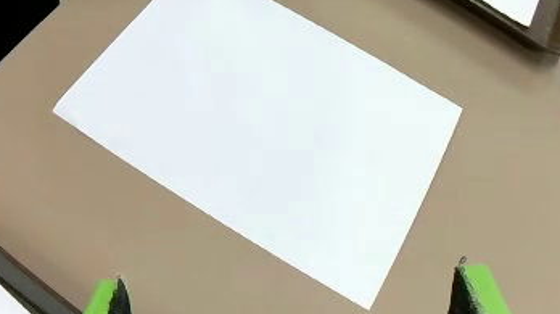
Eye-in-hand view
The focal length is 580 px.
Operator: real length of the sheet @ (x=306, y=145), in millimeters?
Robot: 293
